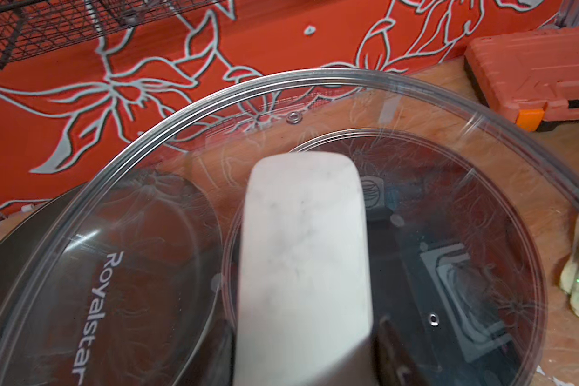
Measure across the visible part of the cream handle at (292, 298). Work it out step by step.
Physical size ≈ 3.7 cm
Edge pixels: (236, 298), (371, 298)
Size in pixels = 371 − 236 = 135 px
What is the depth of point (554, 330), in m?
0.328
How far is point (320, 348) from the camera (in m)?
0.079
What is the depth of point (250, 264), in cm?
9.2
